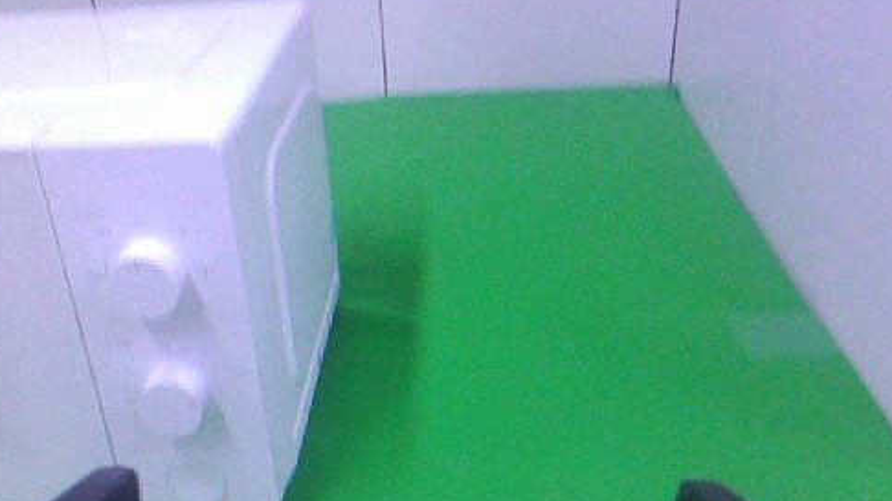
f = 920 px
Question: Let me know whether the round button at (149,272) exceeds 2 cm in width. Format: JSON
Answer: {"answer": true}

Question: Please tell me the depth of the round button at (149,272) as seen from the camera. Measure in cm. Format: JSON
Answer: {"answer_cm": 45.8}

